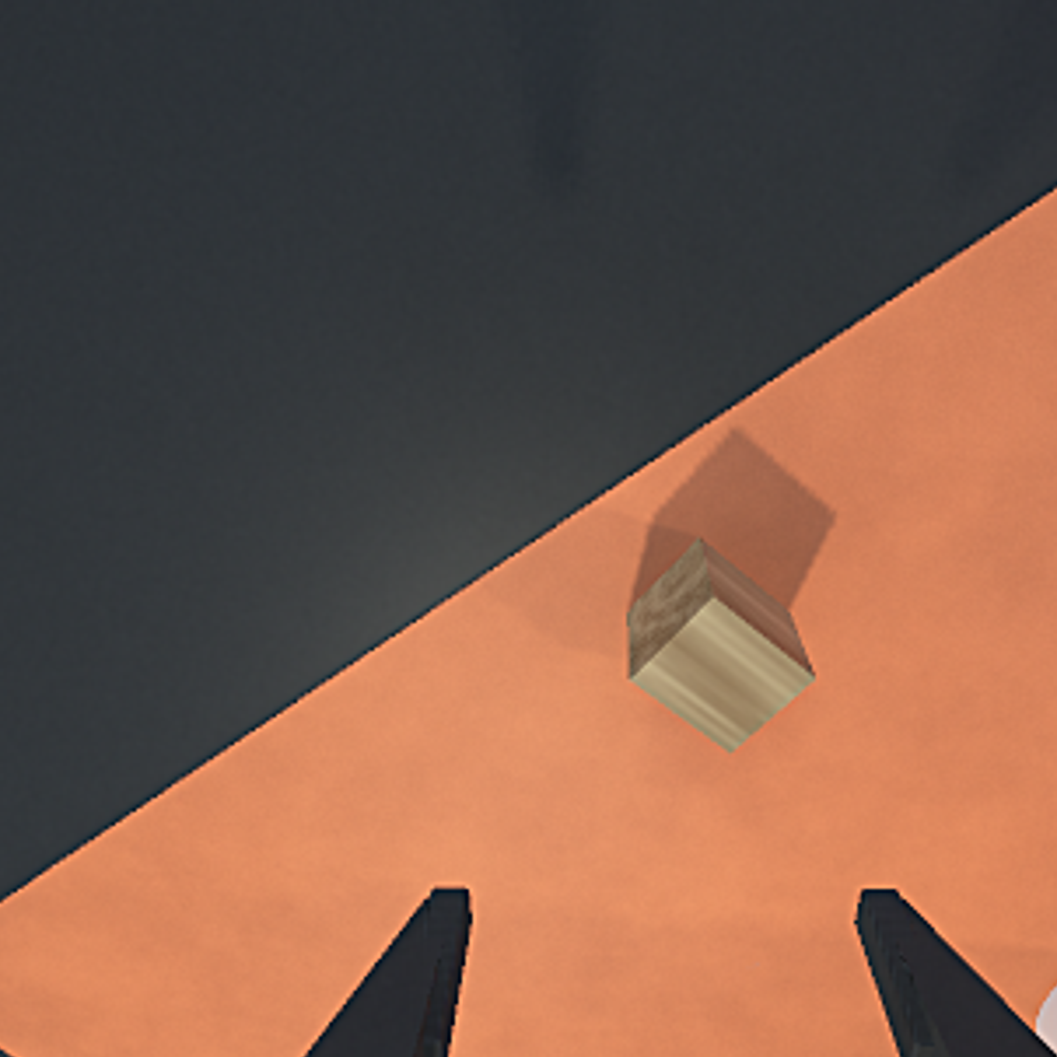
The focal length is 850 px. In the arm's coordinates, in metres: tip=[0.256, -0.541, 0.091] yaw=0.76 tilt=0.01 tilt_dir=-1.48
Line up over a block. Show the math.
Block: pixel (715, 649)
Going straight down, the gripper lands at: (647, 669)
Error right in the picture ≈ 0.018 m
Error up in the picture ≈ 0.005 m
Picture right, in the arm's axes = (cos(yaw), sin(yaw)) = (cos(0.76), sin(0.76)) = (0.725, 0.689)
Picture up, in the arm's axes = (-sin(yaw), cos(yaw)) = (-0.689, 0.725)
Move = error right * picture right + error up * picture up = 0.018 * (0.725, 0.689) + 0.005 * (-0.689, 0.725) = (0.010, 0.016) m
New position = tip + move = (0.256, -0.541) + (0.010, 0.016) = (0.266, -0.525) m
Length of the move = sqrt(0.010^2 + 0.016^2) = 0.019 m
Lined up before the move (within 0.02 m)? 0.019 < 0.02, so yes
